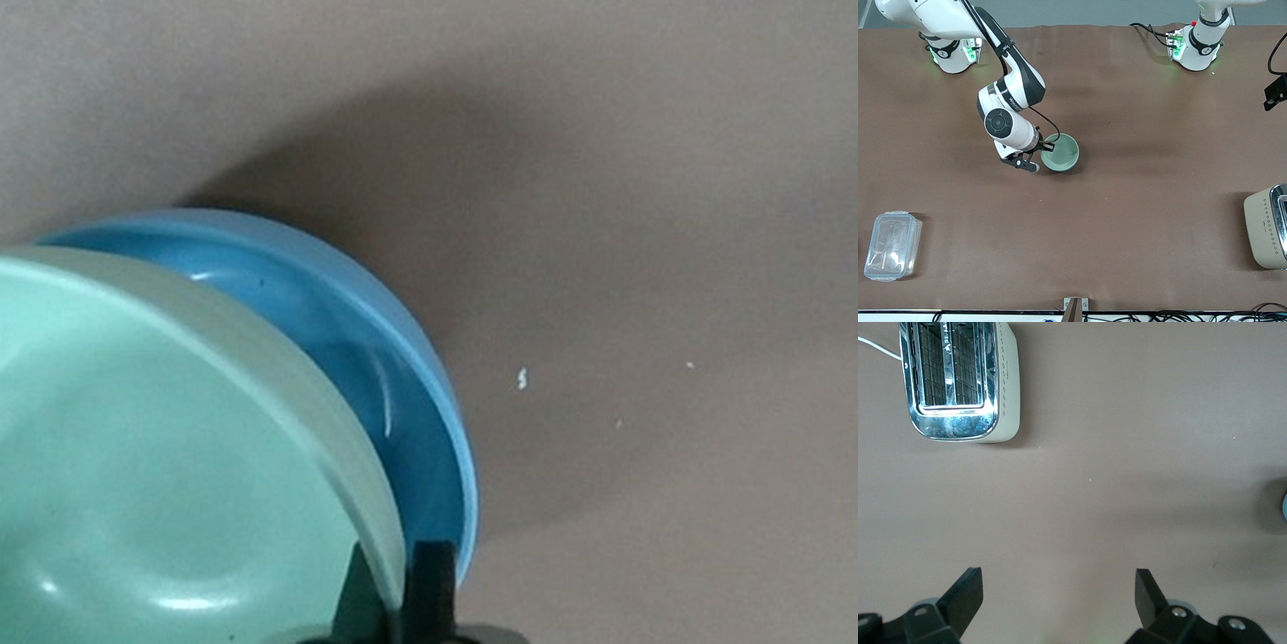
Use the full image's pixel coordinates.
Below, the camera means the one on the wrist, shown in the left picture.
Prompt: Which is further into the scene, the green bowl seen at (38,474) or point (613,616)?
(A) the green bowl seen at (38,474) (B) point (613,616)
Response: (B)

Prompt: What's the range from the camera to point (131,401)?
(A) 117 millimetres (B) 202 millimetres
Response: (B)

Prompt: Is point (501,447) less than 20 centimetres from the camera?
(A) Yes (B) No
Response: (B)

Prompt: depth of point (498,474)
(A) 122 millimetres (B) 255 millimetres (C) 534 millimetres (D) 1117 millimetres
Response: (B)

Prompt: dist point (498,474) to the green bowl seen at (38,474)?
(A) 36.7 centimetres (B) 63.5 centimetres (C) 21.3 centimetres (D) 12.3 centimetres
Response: (D)

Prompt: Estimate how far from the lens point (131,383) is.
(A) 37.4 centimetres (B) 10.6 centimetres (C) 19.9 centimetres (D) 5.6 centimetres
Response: (C)

